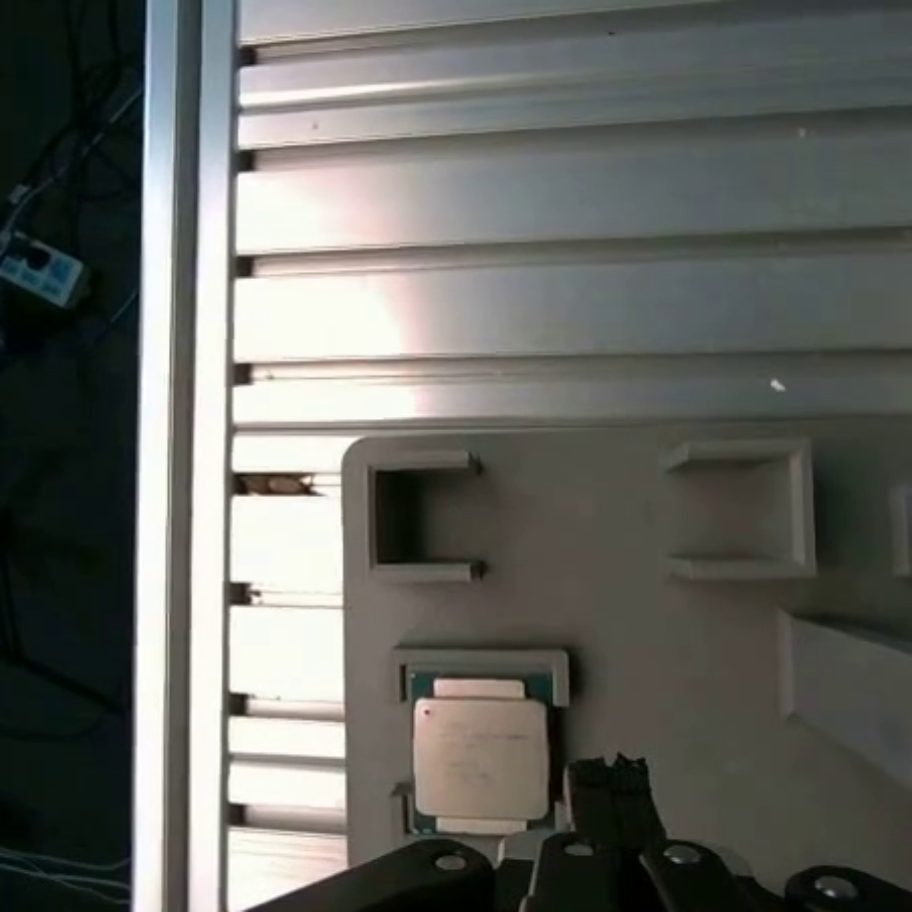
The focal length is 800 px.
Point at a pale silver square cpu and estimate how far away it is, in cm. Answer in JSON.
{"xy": [477, 747], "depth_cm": 24.3}
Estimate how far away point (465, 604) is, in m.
0.257
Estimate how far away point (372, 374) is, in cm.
27.2
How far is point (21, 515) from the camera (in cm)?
119.4
